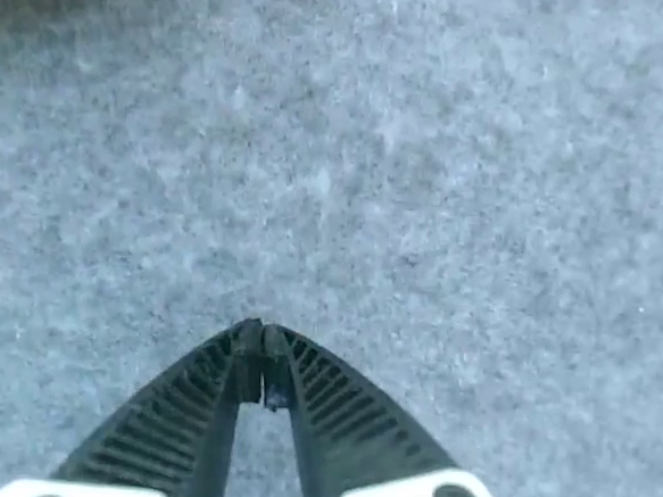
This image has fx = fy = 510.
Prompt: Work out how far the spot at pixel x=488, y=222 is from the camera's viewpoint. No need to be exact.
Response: 6 inches

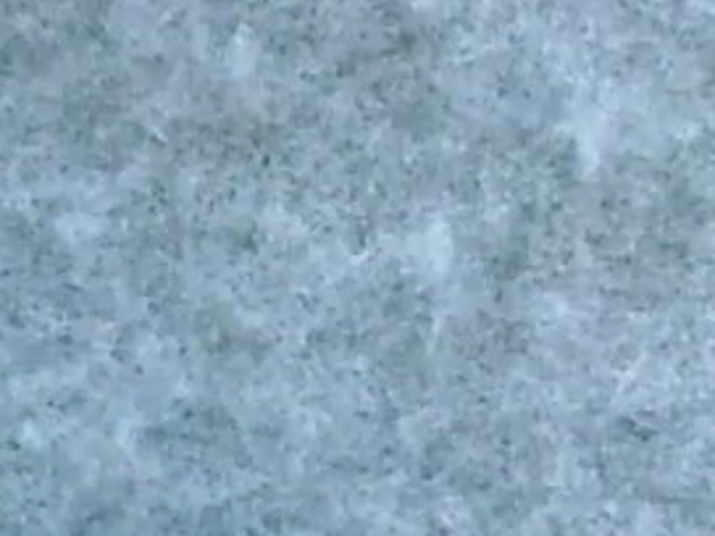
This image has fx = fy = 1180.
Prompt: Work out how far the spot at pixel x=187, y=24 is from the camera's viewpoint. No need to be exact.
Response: 6 inches

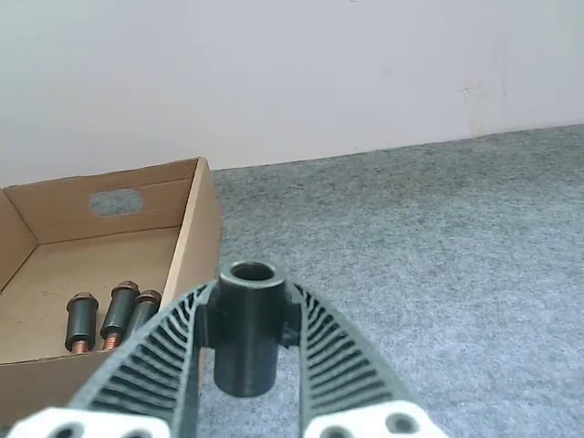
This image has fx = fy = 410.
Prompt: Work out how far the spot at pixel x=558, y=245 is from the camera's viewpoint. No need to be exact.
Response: 12 inches

